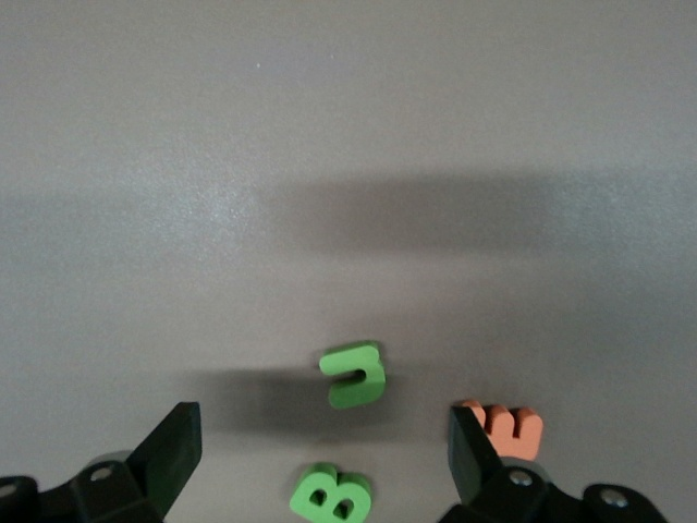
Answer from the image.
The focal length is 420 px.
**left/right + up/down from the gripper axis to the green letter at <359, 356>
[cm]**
right by 1.4 centimetres / up by 2.5 centimetres

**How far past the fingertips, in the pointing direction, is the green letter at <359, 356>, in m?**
0.007 metres

